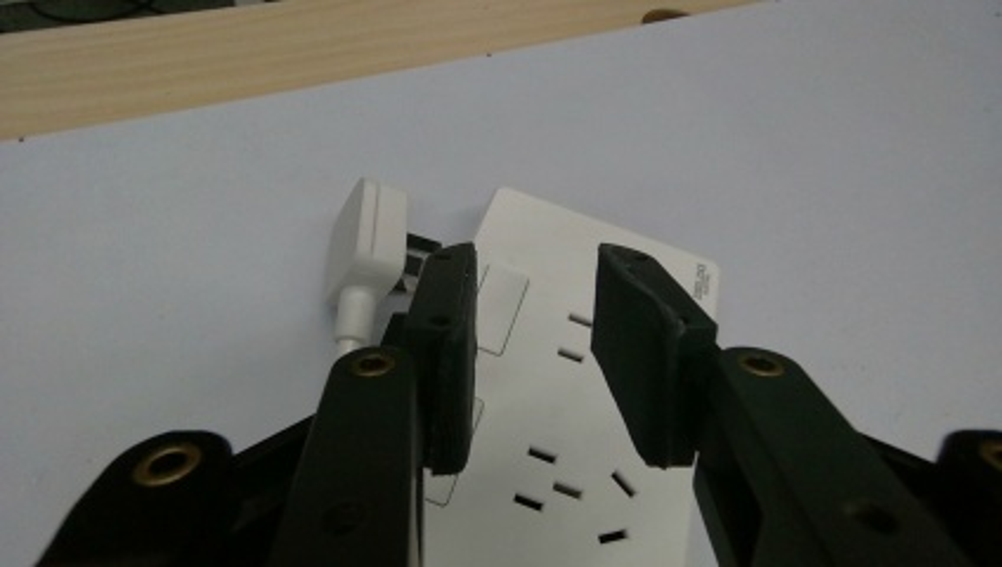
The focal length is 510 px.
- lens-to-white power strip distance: 5 inches.
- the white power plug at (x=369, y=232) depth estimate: 6 inches.
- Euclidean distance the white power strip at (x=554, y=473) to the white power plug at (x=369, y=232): 3 inches.
